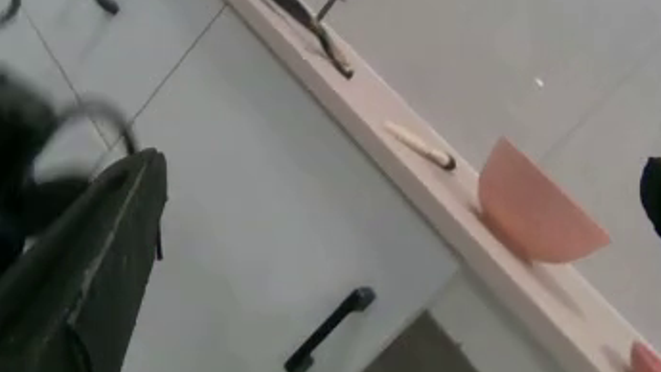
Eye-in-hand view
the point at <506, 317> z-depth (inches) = 17.5
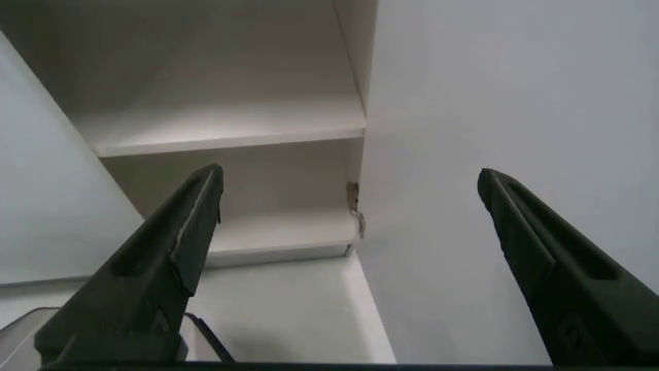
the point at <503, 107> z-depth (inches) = 7.6
